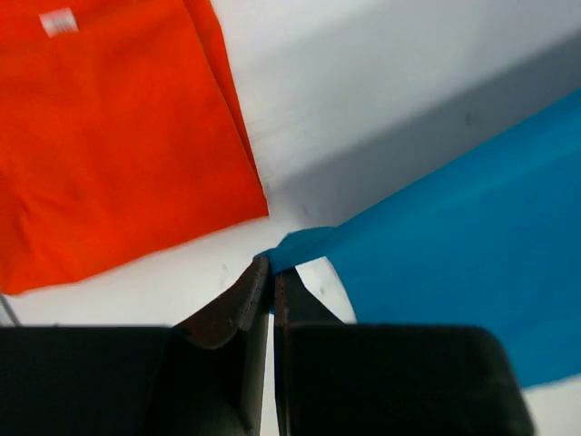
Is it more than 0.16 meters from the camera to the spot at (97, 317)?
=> Yes.
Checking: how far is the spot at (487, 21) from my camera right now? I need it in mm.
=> 342 millimeters.
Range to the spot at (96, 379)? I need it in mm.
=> 31 millimeters.
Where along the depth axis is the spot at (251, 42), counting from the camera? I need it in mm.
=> 314 millimeters.
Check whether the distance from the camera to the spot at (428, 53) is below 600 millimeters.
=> Yes.
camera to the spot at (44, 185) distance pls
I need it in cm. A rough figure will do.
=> 29 centimeters.
